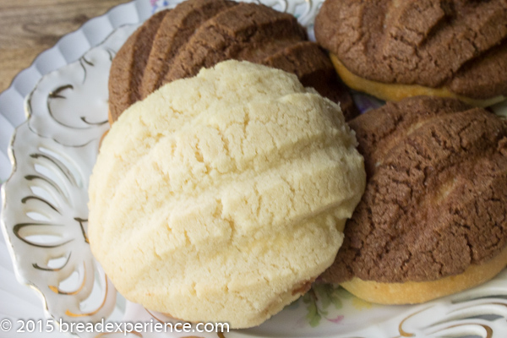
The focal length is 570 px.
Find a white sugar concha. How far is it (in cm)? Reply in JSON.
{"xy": [223, 195], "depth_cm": 19.7}
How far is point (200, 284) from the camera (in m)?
0.20
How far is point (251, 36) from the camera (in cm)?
26.2
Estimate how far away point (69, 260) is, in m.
0.25
